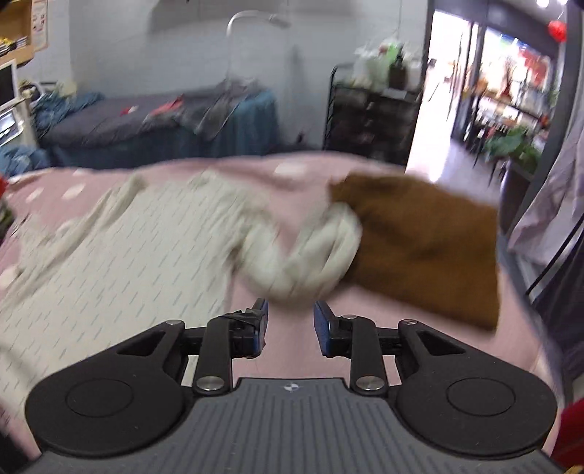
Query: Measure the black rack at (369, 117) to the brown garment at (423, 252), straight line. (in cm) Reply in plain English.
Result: Measured point to point, the black rack at (369, 117) and the brown garment at (423, 252) are 81.2 cm apart.
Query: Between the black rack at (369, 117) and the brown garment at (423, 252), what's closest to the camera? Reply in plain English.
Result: The black rack at (369, 117) and the brown garment at (423, 252) differ in depth, and the closer of them is the brown garment.
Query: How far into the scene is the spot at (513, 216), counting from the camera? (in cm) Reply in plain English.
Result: The estimated depth of the spot at (513, 216) from the camera is 152.7 cm.
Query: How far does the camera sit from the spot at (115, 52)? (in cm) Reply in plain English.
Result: Relative to the camera, the spot at (115, 52) sits at a depth of 146.8 cm.
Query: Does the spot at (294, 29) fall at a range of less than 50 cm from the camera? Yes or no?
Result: No
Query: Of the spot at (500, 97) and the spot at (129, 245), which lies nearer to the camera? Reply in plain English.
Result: Of the two, the spot at (500, 97) and the spot at (129, 245), the one nearest the camera is the spot at (129, 245).
